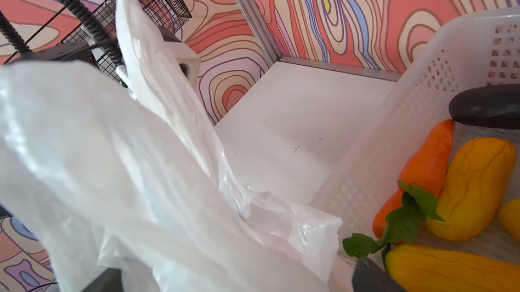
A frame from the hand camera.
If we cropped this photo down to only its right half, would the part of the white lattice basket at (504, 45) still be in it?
yes
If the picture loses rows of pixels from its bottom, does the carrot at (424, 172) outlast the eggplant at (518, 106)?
no
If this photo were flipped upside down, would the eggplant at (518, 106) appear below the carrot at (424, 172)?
yes
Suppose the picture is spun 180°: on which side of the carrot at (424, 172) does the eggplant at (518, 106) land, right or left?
left
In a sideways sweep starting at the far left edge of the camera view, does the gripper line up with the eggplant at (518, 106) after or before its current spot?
after
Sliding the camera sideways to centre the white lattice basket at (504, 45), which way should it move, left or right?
right
